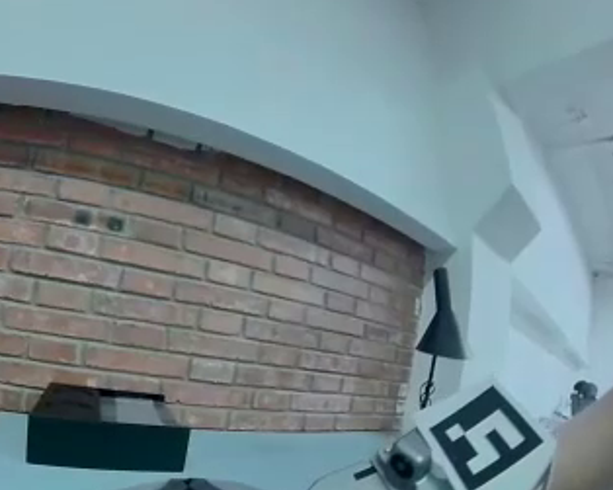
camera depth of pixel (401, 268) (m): 1.130
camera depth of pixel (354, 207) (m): 1.022
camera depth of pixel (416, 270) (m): 1.194
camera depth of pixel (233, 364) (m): 0.658
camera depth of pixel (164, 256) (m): 0.614
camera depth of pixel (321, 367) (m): 0.825
